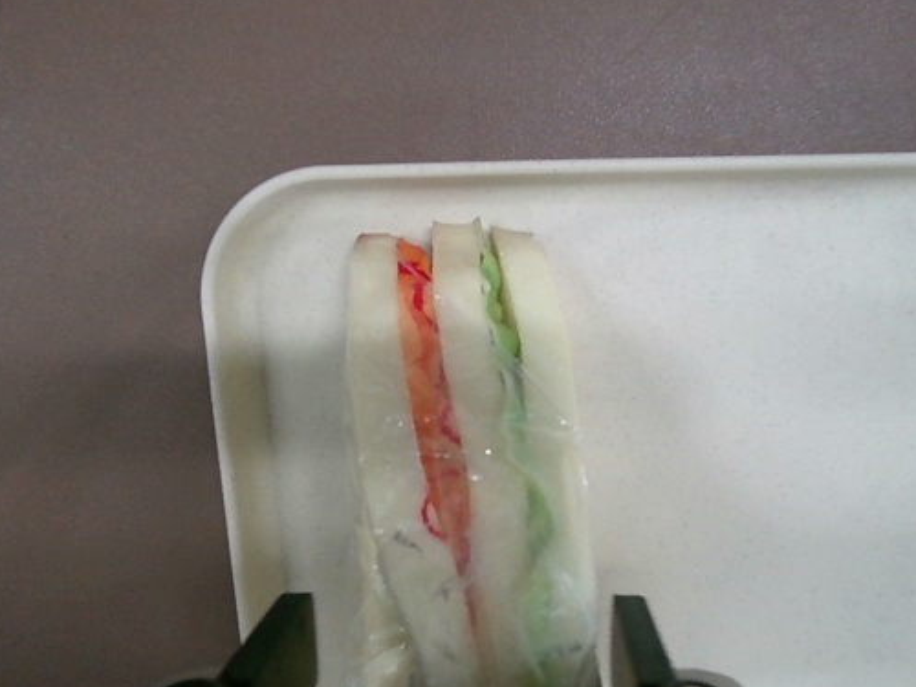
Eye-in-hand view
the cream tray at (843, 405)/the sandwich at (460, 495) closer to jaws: the sandwich
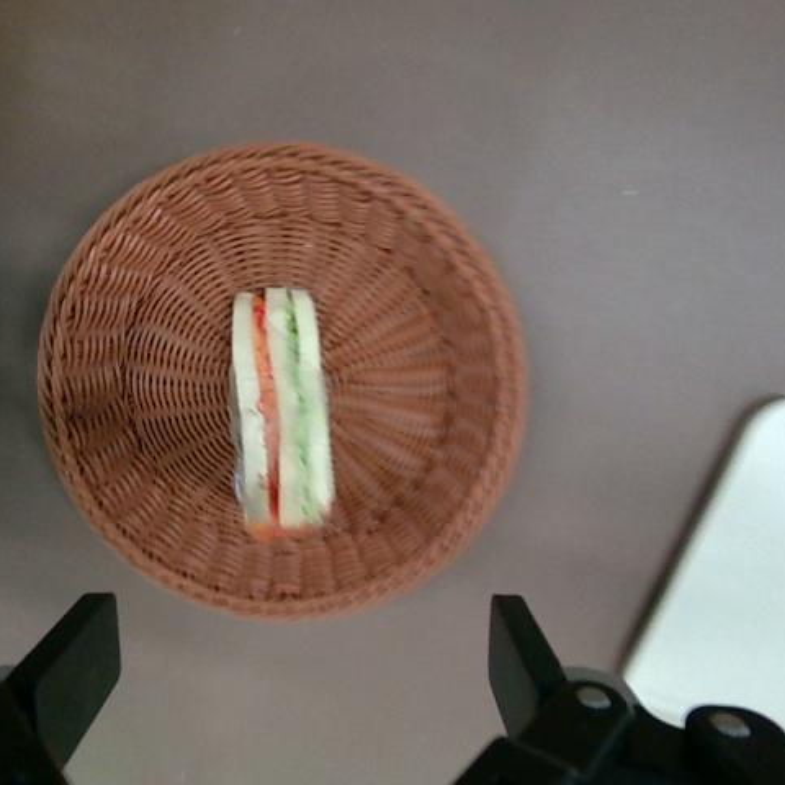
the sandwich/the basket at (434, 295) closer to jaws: the sandwich
